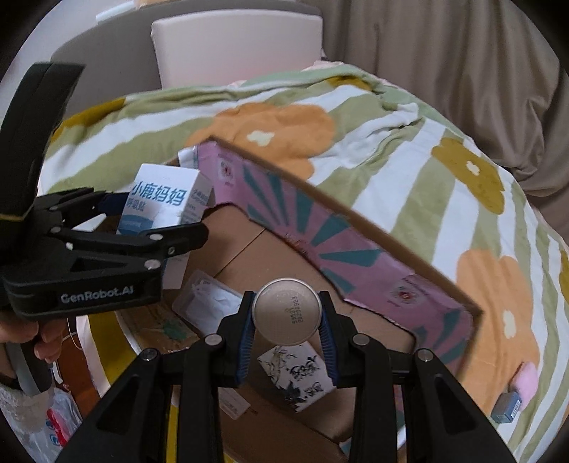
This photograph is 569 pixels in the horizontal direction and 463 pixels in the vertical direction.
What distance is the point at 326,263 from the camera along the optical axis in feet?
0.684

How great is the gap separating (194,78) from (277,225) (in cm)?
57.7

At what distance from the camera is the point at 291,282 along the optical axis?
4.25 inches

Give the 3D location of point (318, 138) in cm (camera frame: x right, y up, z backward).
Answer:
(6.2, 19.5, -36.7)

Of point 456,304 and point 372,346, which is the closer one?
point 372,346

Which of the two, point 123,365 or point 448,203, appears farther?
point 448,203

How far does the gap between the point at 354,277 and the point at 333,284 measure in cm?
4.9

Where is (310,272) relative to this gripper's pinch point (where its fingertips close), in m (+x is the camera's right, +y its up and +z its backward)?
(0.027, 0.005, -0.106)

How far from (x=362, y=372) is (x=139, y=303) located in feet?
0.336

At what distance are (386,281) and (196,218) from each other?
0.153 metres

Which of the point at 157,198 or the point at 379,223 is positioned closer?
the point at 157,198

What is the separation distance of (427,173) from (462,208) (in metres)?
0.093

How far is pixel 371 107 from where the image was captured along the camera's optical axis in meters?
0.382

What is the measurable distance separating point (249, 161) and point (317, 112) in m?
0.269

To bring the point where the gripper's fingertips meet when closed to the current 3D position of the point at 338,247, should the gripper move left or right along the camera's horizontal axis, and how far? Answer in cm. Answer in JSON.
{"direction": "right", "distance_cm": 4.4}

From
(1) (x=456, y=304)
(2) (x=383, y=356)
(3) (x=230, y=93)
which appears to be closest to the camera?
(2) (x=383, y=356)

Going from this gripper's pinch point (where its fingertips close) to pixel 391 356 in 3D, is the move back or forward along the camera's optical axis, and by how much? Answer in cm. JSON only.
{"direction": "back", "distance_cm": 6.2}

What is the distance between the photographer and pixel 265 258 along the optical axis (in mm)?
246

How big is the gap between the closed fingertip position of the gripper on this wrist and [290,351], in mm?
71

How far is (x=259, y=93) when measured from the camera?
15.75 inches

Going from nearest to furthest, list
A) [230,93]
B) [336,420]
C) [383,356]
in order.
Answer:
[383,356] < [336,420] < [230,93]

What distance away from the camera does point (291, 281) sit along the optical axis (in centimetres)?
10.9

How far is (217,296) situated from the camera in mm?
215

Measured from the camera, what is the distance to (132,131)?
0.259m

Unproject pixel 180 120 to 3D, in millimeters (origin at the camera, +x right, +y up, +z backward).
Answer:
(-185, 217, -309)

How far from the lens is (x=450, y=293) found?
0.392ft

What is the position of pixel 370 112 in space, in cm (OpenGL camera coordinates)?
(18.2, 27.7, -37.6)
